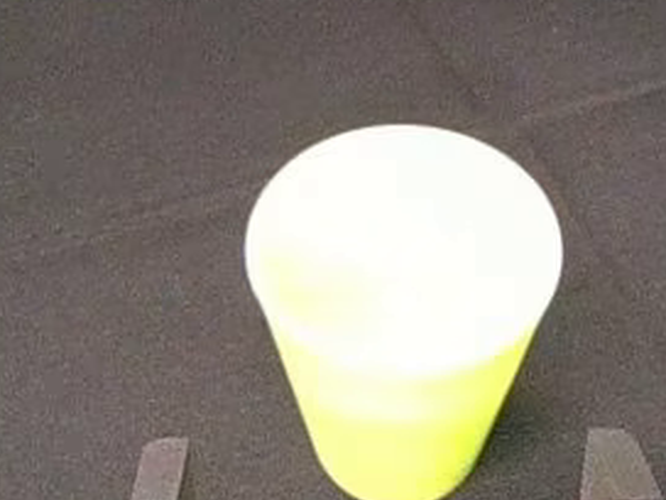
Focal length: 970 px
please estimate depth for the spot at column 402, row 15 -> 367 mm
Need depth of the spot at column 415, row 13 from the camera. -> 368 mm
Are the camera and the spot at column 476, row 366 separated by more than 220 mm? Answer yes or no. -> no
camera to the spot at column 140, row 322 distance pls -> 284 mm
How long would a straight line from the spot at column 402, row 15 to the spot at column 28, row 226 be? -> 161 mm
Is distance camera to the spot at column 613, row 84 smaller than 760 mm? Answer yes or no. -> yes
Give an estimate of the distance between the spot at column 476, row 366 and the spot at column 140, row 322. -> 134 mm
